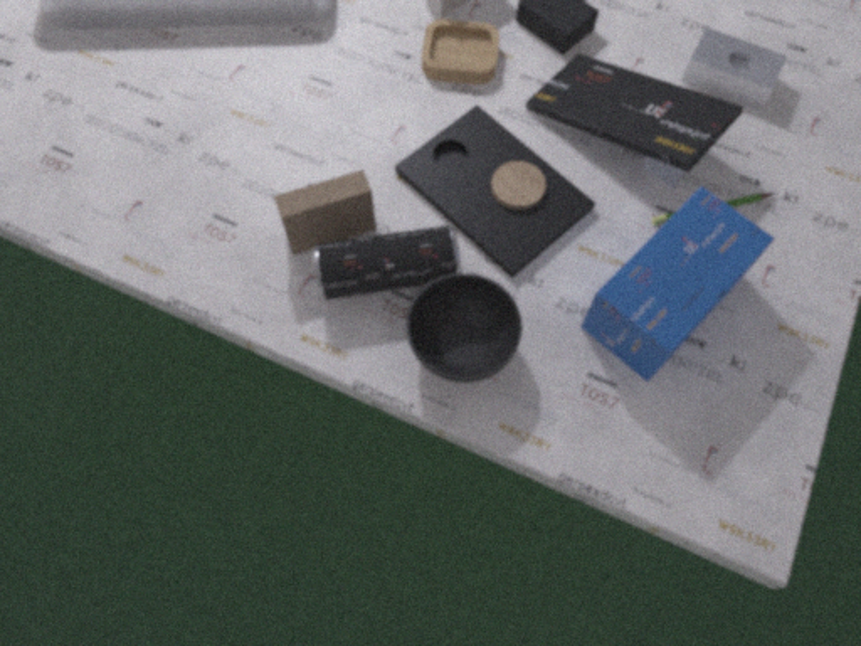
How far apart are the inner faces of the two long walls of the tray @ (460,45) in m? Around 0.056 m
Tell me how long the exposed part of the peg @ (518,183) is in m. Around 0.008 m
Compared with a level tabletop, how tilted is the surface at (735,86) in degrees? Around 89 deg
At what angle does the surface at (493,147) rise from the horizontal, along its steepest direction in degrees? Around 0 deg
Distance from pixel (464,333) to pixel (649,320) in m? Around 0.169 m
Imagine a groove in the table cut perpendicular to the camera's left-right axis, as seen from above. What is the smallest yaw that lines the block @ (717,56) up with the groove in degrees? Around 63 deg
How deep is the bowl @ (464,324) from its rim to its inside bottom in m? Around 0.043 m
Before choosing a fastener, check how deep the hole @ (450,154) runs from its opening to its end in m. Around 0.010 m
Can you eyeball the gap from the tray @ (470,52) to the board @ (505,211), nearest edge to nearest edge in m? Around 0.036 m
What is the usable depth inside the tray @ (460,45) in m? Around 0.012 m
